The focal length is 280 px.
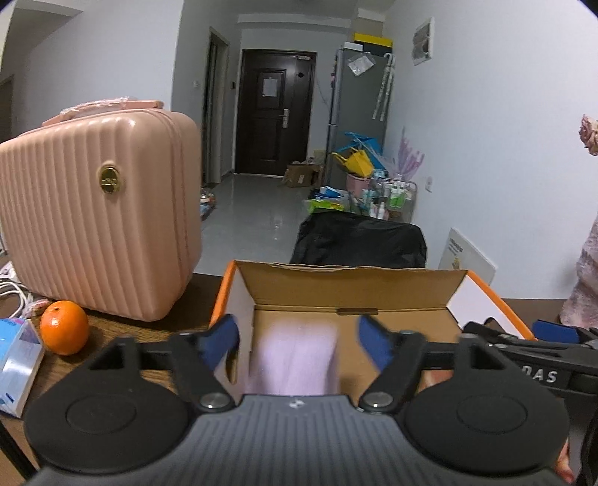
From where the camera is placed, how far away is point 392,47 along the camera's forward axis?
2135 mm

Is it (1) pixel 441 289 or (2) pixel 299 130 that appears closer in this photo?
(1) pixel 441 289

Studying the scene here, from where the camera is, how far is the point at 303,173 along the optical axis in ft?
12.645

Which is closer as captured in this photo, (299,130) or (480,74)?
(480,74)

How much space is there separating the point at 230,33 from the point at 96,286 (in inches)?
163.41

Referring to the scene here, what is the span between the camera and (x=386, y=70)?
7.198 ft

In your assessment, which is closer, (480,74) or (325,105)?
(480,74)

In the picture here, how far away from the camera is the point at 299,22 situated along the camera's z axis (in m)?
3.133

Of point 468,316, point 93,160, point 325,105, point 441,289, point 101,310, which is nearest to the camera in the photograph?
point 93,160

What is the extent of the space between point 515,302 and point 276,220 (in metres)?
2.483

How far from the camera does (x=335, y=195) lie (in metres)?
2.652

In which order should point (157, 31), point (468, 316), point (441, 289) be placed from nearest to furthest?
point (468, 316) → point (441, 289) → point (157, 31)

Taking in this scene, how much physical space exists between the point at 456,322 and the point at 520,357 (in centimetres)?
26.0

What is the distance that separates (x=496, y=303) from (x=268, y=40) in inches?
183.11

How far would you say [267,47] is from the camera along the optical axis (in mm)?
3507

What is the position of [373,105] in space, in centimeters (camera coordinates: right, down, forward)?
(74.0, -141.2, 239.1)

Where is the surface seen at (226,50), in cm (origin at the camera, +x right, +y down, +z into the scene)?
(-95.6, -266.9, 294.2)

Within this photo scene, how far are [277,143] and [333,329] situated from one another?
4.343 metres

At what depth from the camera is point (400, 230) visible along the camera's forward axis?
98.3 cm

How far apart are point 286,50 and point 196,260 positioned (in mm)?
4448

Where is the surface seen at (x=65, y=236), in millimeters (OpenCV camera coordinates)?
(-252, -15, 226)

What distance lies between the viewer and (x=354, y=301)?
1.146 ft

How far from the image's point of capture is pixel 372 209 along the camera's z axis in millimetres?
1948
